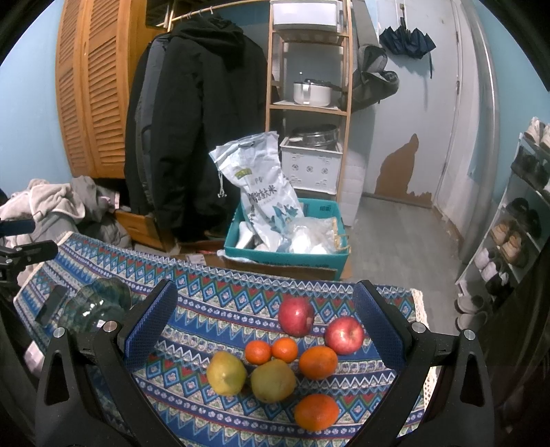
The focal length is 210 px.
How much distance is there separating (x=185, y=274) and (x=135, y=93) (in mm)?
651

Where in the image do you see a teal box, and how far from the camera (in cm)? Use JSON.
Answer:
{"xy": [285, 254], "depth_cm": 55.4}

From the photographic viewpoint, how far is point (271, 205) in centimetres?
62.5

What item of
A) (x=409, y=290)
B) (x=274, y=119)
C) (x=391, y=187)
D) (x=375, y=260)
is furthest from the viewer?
(x=391, y=187)

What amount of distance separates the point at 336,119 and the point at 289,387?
99.2 cm

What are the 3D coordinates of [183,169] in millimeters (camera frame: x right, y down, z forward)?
(-258, -166, 617)

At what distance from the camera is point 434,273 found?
877 millimetres

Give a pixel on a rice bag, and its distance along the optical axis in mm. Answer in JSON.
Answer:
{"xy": [264, 192], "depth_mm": 647}

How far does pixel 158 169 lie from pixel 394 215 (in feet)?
4.85

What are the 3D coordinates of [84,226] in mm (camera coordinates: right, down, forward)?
(-883, 19, 747)

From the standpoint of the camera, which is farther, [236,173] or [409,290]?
[236,173]

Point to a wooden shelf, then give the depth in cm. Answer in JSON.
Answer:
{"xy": [309, 109], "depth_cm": 64.9}

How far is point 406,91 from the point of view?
1006 mm

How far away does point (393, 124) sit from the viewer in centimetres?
117.7

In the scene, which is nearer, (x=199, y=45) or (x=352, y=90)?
(x=199, y=45)

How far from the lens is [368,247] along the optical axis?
1.08m

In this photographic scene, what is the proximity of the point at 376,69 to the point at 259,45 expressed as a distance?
549 mm

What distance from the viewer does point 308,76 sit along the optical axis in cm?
79.2

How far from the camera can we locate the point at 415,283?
2.781 ft

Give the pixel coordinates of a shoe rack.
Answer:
[515,223]

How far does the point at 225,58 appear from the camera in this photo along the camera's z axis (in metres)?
0.59
